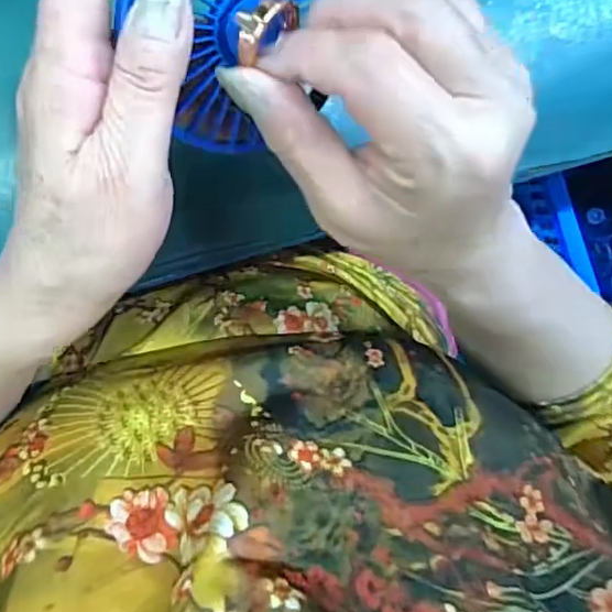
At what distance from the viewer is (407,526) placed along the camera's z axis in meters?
0.23

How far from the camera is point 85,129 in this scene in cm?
16.7

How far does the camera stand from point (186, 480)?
23.4 centimetres

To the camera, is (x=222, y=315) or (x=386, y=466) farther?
(x=222, y=315)

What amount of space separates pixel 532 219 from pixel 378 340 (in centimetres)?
59.9

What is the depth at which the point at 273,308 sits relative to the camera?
0.36 metres

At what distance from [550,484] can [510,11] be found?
0.776 ft

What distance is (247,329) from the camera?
1.153ft

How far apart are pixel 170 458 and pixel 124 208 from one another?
10.7 cm

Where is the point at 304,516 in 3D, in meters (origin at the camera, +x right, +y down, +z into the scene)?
(-0.003, 0.067, 0.227)

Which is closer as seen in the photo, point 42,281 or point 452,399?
point 42,281

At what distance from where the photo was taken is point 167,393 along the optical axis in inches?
10.29

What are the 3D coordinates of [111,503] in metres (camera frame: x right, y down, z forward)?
(-0.068, 0.065, 0.222)

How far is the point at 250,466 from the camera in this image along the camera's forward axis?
23.1 centimetres

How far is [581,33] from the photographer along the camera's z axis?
337 mm

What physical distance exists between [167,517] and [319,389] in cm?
8.2

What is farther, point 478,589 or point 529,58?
point 529,58

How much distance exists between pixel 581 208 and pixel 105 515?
1.09m

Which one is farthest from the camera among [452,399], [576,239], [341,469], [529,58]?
[576,239]

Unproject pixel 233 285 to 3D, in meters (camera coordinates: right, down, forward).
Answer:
(-0.045, -0.015, 0.371)

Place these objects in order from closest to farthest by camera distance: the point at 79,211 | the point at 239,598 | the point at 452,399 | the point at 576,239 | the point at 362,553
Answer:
the point at 79,211 → the point at 239,598 → the point at 362,553 → the point at 452,399 → the point at 576,239

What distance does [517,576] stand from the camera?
218 mm

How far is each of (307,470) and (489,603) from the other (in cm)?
6.6
